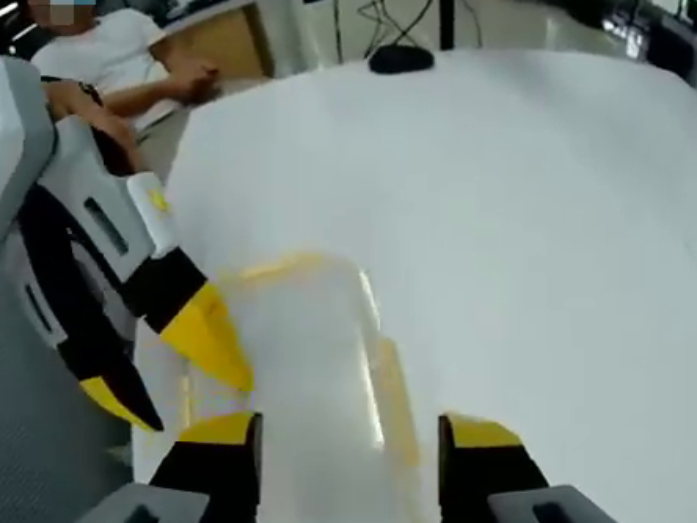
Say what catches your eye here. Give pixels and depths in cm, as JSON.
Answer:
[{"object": "container", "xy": [299, 423], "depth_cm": 20.2}]

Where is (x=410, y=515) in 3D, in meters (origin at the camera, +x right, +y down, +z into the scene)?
(0.039, 0.156, 0.159)

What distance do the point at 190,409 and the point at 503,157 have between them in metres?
0.369

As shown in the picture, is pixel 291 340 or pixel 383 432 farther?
pixel 291 340

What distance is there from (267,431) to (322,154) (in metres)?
0.275

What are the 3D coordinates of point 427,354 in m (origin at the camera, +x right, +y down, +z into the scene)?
(0.054, 0.063, 0.216)

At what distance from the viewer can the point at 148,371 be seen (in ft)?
0.778

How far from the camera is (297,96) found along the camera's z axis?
43.6cm

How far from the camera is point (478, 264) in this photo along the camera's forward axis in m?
0.247

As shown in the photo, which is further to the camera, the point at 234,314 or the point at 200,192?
the point at 200,192

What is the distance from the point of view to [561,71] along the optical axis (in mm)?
418

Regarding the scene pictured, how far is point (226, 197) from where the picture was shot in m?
0.336

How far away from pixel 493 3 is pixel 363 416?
424.4cm

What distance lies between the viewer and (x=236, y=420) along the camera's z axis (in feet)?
0.307

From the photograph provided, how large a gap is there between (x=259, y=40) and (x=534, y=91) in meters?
1.755

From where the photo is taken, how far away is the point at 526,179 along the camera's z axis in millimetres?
288

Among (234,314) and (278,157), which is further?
(278,157)

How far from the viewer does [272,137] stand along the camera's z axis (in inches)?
15.13
